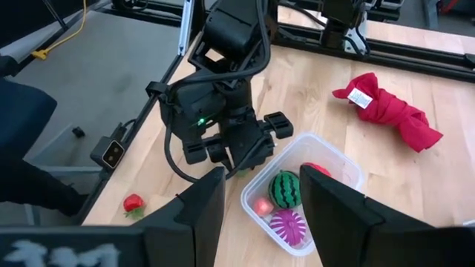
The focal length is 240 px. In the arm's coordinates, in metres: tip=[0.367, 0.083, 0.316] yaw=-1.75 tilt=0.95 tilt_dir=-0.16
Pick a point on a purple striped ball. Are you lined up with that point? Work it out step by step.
Purple striped ball: at (287, 222)
Where the gripper would land, going straight down: (249, 260)
Error right in the picture ≈ 0.058 m
Error up in the picture ≈ 0.047 m
Picture right, in the arm's axes = (cos(yaw), sin(yaw)) = (cos(-1.75), sin(-1.75)) = (-0.178, -0.984)
Picture up, in the arm's axes = (-sin(yaw), cos(yaw)) = (0.984, -0.178)
Move = error right · picture right + error up · picture up = 0.058 · (-0.178, -0.984) + 0.047 · (0.984, -0.178) = (0.036, -0.065) m
New position = tip + move = (0.367, 0.083) + (0.036, -0.065) = (0.403, 0.018) m
Distance to move = √(0.036² + (-0.065)²) = 0.074 m
Lined up (within 0.02 m)? 0.074 ≥ 0.02, so no
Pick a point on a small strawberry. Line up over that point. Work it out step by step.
Small strawberry: at (134, 204)
Where the gripper would land, going straight down: (249, 260)
Error right in the picture ≈ -0.191 m
Error up in the picture ≈ 0.079 m
Picture right, in the arm's axes = (cos(yaw), sin(yaw)) = (cos(-1.75), sin(-1.75)) = (-0.178, -0.984)
Picture up, in the arm's axes = (-sin(yaw), cos(yaw)) = (0.984, -0.178)
Move = error right · picture right + error up · picture up = -0.191 · (-0.178, -0.984) + 0.079 · (0.984, -0.178) = (0.112, 0.174) m
New position = tip + move = (0.367, 0.083) + (0.112, 0.174) = (0.479, 0.257) m
Distance to move = √(0.112² + 0.174²) = 0.207 m
Already lined up (within 0.02 m)? 0.207 ≥ 0.02, so no
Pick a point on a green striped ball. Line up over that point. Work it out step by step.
Green striped ball: at (284, 185)
Where the gripper would land, going straight down: (249, 260)
Error right in the picture ≈ 0.056 m
Error up in the picture ≈ 0.099 m
Picture right, in the arm's axes = (cos(yaw), sin(yaw)) = (cos(-1.75), sin(-1.75)) = (-0.178, -0.984)
Picture up, in the arm's axes = (-sin(yaw), cos(yaw)) = (0.984, -0.178)
Move = error right · picture right + error up · picture up = 0.056 · (-0.178, -0.984) + 0.099 · (0.984, -0.178) = (0.087, -0.073) m
New position = tip + move = (0.367, 0.083) + (0.087, -0.073) = (0.454, 0.010) m
Distance to move = √(0.087² + (-0.073)²) = 0.114 m
Already lined up (within 0.02 m)? 0.114 ≥ 0.02, so no
